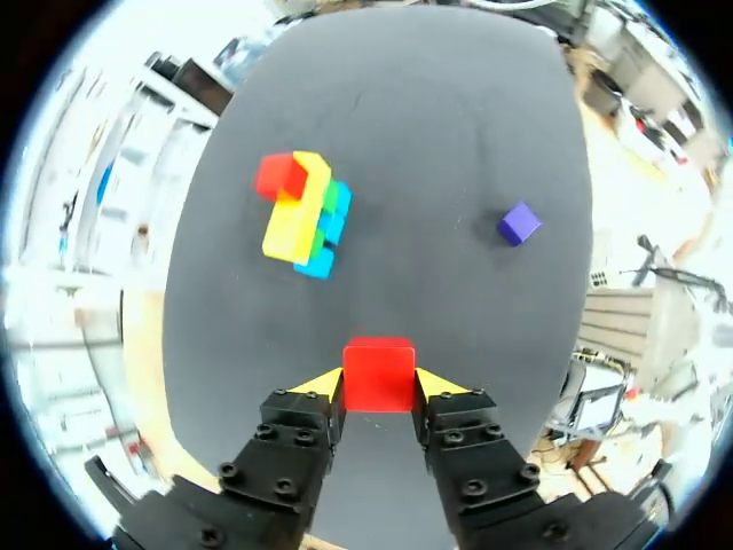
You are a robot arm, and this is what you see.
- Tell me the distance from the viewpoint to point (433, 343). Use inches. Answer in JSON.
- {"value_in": 9.5}
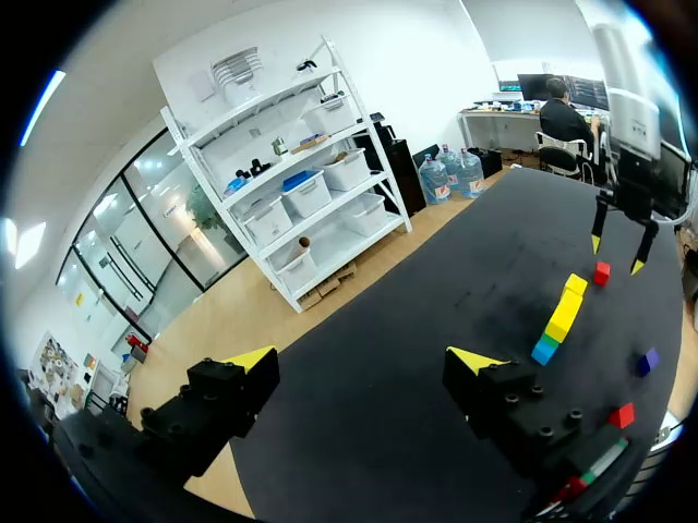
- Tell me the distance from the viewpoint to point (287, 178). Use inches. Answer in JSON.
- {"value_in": 64.6}
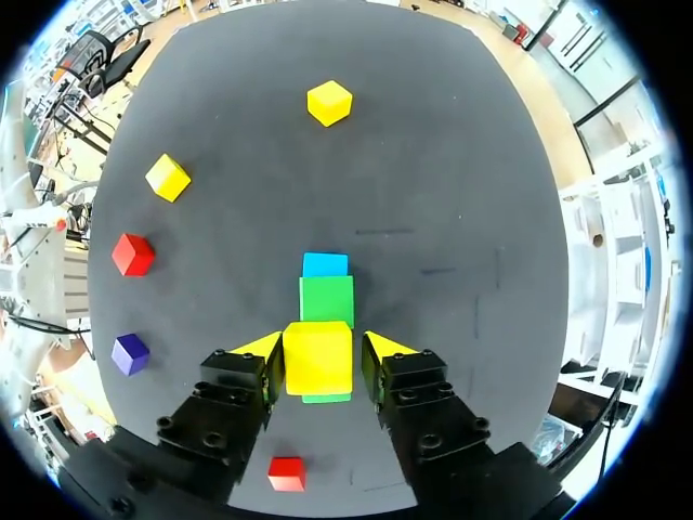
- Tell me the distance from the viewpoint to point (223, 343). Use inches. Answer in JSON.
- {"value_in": 6.7}
